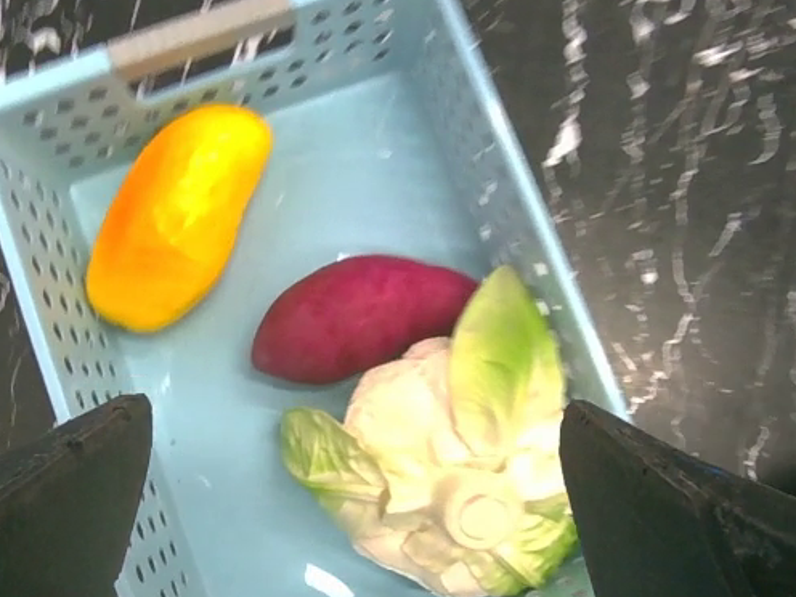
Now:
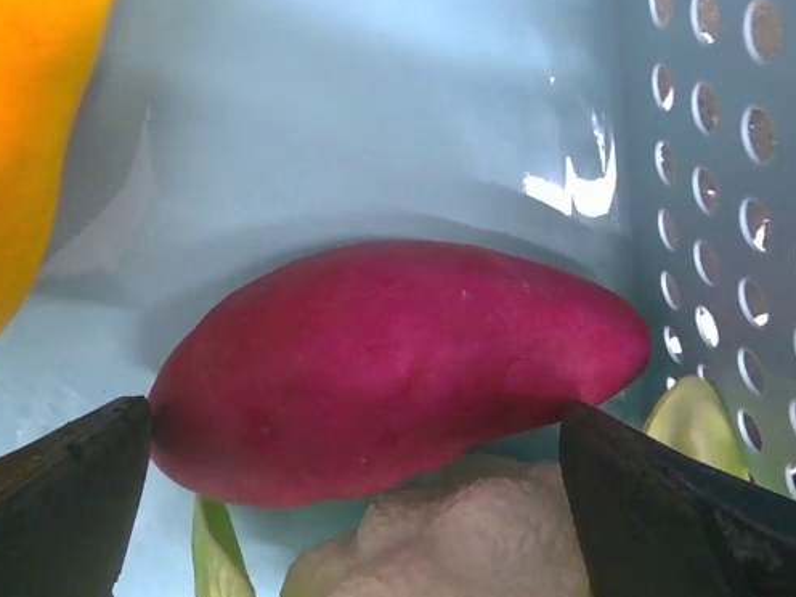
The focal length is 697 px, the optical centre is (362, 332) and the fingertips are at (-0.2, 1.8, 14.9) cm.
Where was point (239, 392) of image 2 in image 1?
[300, 323]
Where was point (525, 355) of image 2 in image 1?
[428, 297]
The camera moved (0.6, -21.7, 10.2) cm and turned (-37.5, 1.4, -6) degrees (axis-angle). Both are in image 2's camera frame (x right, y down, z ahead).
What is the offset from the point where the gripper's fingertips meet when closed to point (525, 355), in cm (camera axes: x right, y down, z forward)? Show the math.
In image 1: (428, 297)
Lens distortion: small
With the camera's turn undone = (428, 297) rotated by (37.5, -1.4, 6) degrees = (462, -249)
Disparity in y = -249 − 355 = -604 px
Pixels from centre = -249 − 332 = -581 px
Depth = (focal length × move down − pixels from centre × move ahead) ÷ disparity = (697 × (-21.7) − (-581) × 10.2) ÷ (-604) = (-15124.9 − (-5926.2)) ÷ (-604) = -9198.7 ÷ (-604) = 15.2 cm
Right of the camera = (x − centre x) × depth ÷ focal length = (525 − 362) × 15.2 ÷ 697 = 3.6 cm
Down from the camera = (y − centre y) × depth ÷ focal length = (355 − 332) × 15.2 ÷ 697 = 0.5 cm
Offset = (right, down, depth) − fingertips = (3.6, 0.5, 15.2) − (-0.2, 1.8, 14.9) = (3.8, -1.3, 0.3) cm
Between the fingers? maybe
